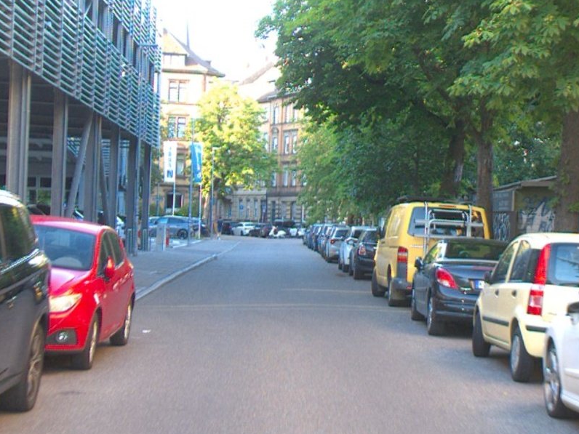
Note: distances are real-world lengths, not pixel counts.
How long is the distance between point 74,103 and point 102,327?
2470cm

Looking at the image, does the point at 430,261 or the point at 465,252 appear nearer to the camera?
the point at 465,252

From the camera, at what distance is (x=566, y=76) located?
1796 centimetres

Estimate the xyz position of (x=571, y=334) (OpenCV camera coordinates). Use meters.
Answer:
(2.27, 0.90, 9.39)

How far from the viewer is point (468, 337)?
16.5 metres

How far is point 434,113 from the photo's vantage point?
154 feet

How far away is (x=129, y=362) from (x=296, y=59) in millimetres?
25427

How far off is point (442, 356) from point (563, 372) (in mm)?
4338

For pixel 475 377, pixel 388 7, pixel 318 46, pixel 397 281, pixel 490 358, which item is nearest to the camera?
pixel 475 377

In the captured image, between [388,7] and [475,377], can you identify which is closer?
[475,377]

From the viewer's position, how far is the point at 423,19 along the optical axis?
22.9 m

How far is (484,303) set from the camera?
14.4 m

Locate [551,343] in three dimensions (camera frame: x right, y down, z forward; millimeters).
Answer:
(2293, 1052, 10187)

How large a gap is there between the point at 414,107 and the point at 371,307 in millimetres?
18976

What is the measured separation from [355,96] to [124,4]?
9231mm

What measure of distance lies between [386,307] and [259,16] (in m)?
18.3

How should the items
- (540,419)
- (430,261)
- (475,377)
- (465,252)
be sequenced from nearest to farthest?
(540,419)
(475,377)
(465,252)
(430,261)

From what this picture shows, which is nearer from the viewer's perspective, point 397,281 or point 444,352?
point 444,352

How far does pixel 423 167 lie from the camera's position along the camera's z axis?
166ft

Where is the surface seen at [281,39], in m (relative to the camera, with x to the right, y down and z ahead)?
(-0.24, -5.55, 38.56)

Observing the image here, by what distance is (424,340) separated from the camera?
617 inches

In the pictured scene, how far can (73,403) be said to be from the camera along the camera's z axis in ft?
31.9

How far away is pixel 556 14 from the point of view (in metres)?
17.4
